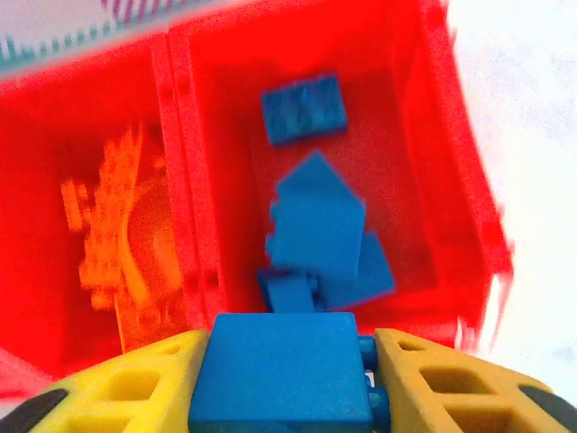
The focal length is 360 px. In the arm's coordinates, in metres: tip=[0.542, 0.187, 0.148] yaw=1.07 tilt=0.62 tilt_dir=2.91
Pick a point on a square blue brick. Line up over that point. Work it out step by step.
Square blue brick: at (275, 356)
Spot straight below the gripper: (289, 351)
Gap right in the image ~ -0.001 m
Gap up in the image ~ 0.003 m
Image right, in the arm's axes = (cos(yaw), sin(yaw)) = (cos(1.07), sin(1.07)) = (0.480, 0.877)
Image up, in the arm's axes = (-sin(yaw), cos(yaw)) = (-0.877, 0.480)
Move = gap right * image right + gap up * image up = -0.001 * (0.480, 0.877) + 0.003 * (-0.877, 0.480) = (-0.003, 0.001) m
Target = tip + move = (0.542, 0.187) + (-0.003, 0.001) = (0.539, 0.188) m
Distance to move = sqrt((-0.003)**2 + 0.001**2) = 0.003 m
Lined up to begin with (within 0.02 m)? 0.003 < 0.02, so yes
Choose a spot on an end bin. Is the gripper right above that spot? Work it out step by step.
End bin: at (464, 180)
Spot straight below the gripper: (289, 351)
Gap right in the image ~ 0.059 m
Gap up in the image ~ 0.054 m
Image right, in the arm's axes = (cos(yaw), sin(yaw)) = (cos(1.07), sin(1.07)) = (0.480, 0.877)
Image up, in the arm's axes = (-sin(yaw), cos(yaw)) = (-0.877, 0.480)
Move = gap right * image right + gap up * image up = 0.059 * (0.480, 0.877) + 0.054 * (-0.877, 0.480) = (-0.019, 0.078) m
Target = tip + move = (0.542, 0.187) + (-0.019, 0.078) = (0.523, 0.265) m
Distance to move = sqrt((-0.019)**2 + 0.078**2) = 0.080 m
Lined up (within 0.02 m)? 0.080 >= 0.02, so no
